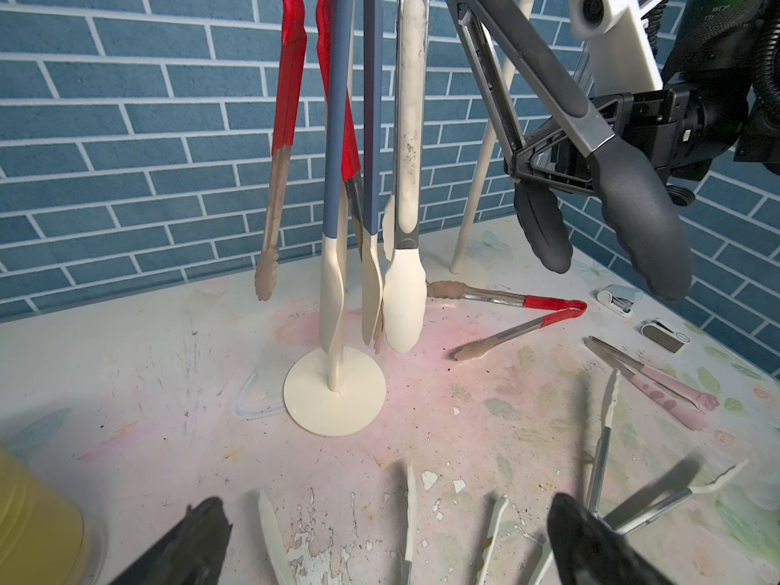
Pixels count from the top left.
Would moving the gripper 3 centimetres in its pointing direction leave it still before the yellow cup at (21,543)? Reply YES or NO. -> YES
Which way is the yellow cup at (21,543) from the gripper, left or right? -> Hmm, left.
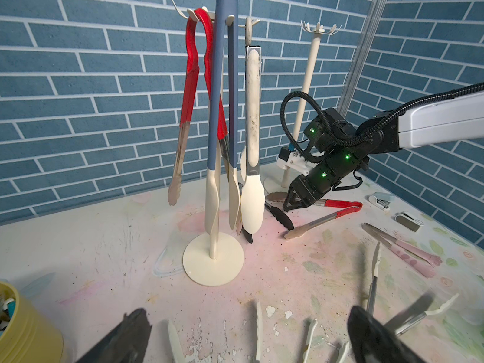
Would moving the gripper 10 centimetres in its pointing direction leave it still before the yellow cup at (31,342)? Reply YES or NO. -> NO
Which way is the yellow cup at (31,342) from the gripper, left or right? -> Hmm, left.
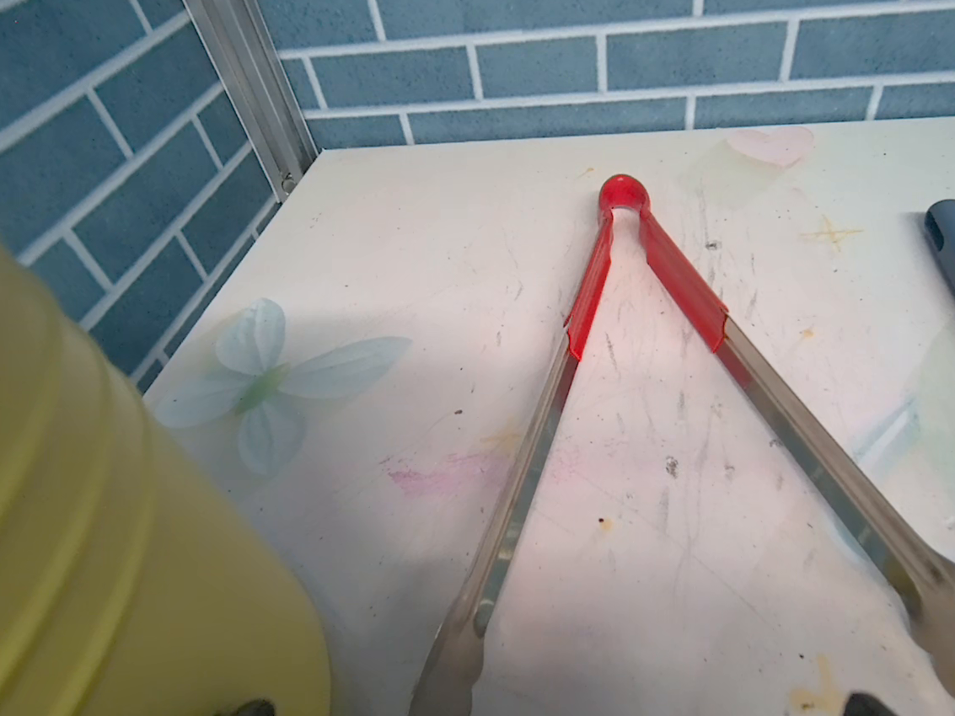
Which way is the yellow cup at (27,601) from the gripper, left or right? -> Hmm, left.
